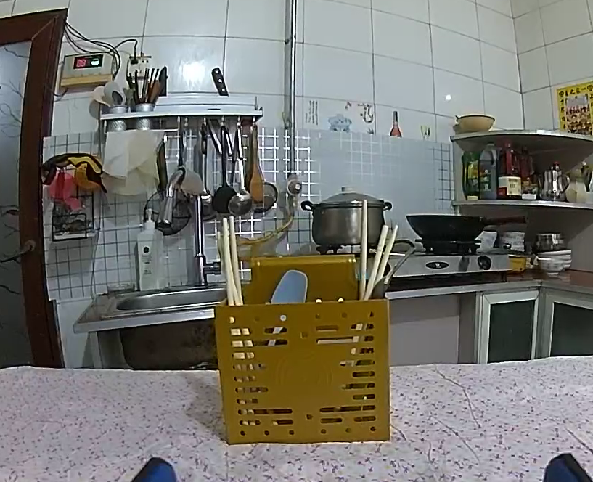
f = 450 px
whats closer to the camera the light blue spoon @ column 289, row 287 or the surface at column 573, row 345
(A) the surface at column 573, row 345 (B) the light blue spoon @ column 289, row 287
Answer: B
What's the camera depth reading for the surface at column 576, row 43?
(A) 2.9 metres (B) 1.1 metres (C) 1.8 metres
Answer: C
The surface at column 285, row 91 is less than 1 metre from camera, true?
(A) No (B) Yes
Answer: A
